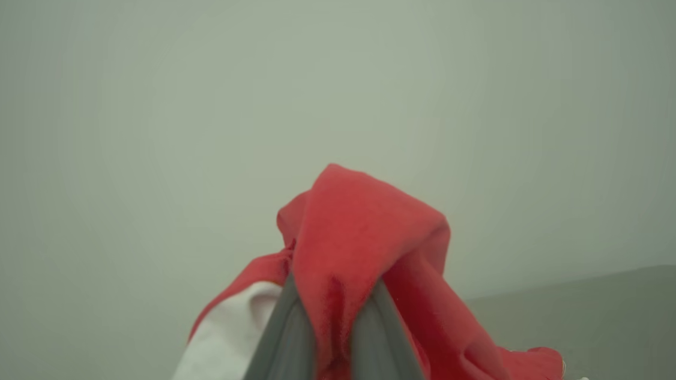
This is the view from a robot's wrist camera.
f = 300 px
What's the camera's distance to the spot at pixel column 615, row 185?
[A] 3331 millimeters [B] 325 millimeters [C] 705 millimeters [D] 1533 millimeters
[C]
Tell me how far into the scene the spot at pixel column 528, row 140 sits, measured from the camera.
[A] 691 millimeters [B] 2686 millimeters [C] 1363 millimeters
[A]
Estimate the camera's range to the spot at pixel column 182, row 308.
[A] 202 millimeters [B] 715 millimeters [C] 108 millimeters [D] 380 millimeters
[B]
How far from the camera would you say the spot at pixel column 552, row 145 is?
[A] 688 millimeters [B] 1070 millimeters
[A]
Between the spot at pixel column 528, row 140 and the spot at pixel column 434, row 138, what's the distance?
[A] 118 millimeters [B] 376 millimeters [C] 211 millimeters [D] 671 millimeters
[C]
